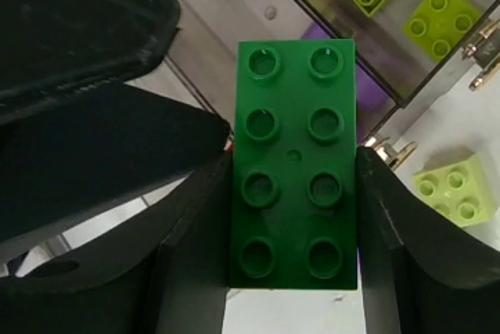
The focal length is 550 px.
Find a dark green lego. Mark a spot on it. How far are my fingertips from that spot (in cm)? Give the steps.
Where the fingertips would meet: pixel (296, 160), depth ≈ 14.9 cm
Dark green lego: pixel (292, 214), depth ≈ 13.2 cm
Ahead = object depth - fingertip depth = 13.2 - 14.9 = -1.7 cm
Right of the fingertips ≈ 0.0 cm
Down from the fingertips ≈ 1.1 cm
Straight-line distance = √(ahead² + right² + down²) = √((-1.7)² + 0.0² + 1.1²) = 2.0 cm
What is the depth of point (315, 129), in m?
0.137
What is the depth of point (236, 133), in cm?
13.7
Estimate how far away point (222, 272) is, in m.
0.121
